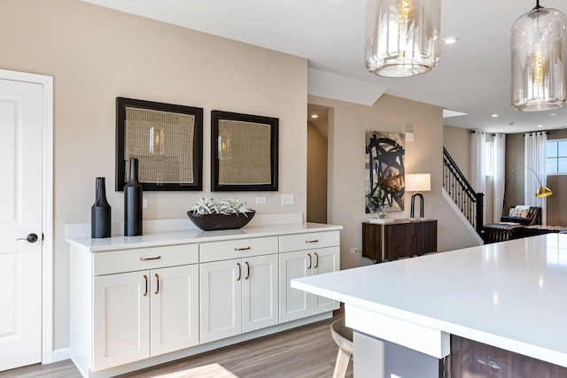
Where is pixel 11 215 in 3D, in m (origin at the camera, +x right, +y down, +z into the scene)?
(-1.94, 0.19, 2.86)

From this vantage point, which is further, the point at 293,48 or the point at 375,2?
the point at 293,48

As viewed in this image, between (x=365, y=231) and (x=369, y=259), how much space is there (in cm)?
41

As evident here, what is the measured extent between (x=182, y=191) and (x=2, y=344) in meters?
1.69

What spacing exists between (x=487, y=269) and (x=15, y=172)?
308 centimetres

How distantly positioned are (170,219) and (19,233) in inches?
43.2

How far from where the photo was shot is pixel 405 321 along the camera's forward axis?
1237 mm

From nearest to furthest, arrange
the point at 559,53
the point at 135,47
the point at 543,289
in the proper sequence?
the point at 543,289 < the point at 559,53 < the point at 135,47

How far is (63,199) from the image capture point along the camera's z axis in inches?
118

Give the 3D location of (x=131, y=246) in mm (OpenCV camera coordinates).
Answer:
(-1032, 391, 2717)

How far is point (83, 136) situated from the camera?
10.2ft

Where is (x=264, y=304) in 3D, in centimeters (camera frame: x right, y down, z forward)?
(-16, 99, 341)

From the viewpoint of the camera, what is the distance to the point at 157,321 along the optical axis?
9.27 feet

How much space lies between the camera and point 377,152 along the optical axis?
19.5 ft

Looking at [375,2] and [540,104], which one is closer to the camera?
[375,2]

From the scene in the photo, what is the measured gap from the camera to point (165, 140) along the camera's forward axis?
3434 millimetres

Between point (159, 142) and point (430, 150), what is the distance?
5007 millimetres

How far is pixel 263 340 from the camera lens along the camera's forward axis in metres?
3.45

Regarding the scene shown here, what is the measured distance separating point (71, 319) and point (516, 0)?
4.17 meters

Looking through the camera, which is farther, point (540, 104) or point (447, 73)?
point (447, 73)

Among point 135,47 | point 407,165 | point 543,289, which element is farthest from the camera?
point 407,165

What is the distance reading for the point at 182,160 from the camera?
11.6 feet

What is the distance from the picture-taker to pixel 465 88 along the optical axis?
5.78m
